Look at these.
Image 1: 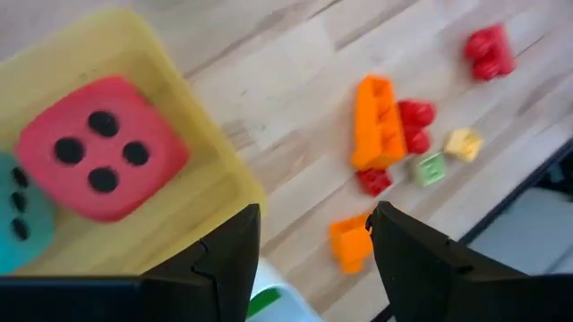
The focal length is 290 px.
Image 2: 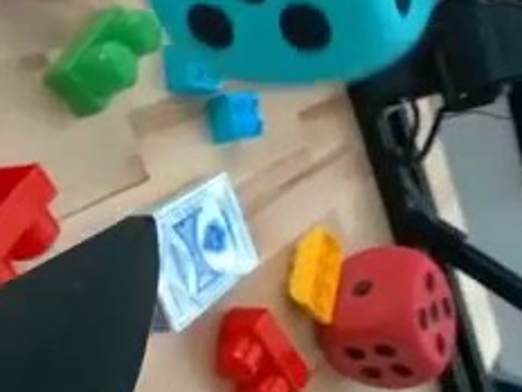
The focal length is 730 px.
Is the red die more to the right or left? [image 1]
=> Left.
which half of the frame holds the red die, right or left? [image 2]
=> Right.
